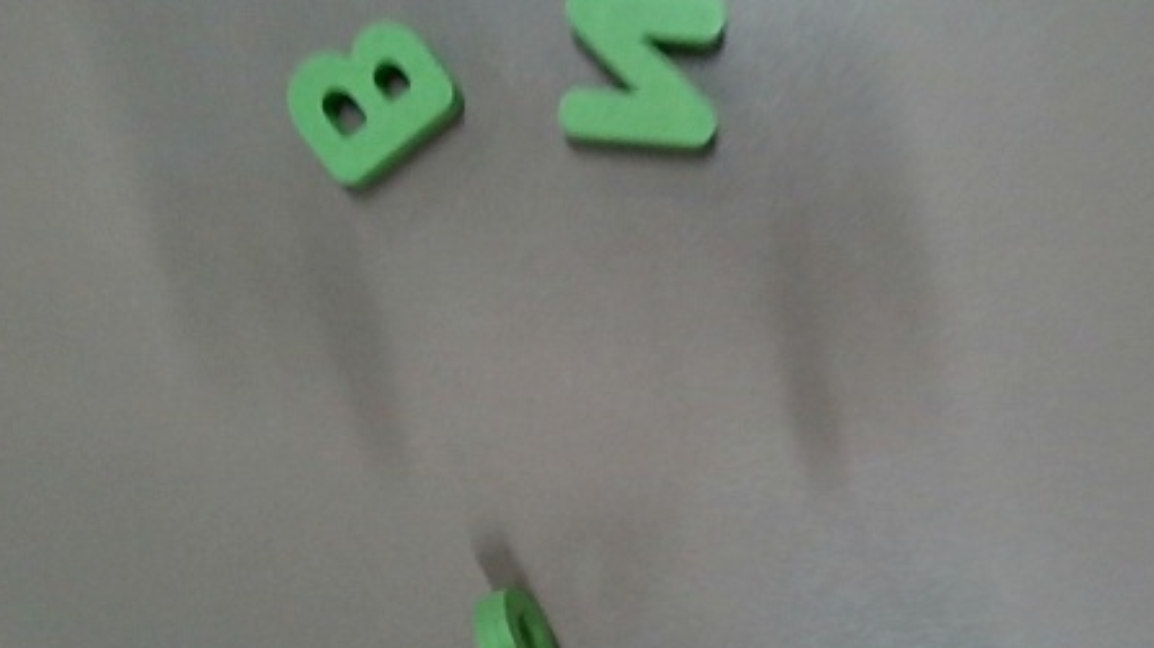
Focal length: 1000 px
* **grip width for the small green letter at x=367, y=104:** 31 millimeters.
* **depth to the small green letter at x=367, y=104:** 202 millimeters.
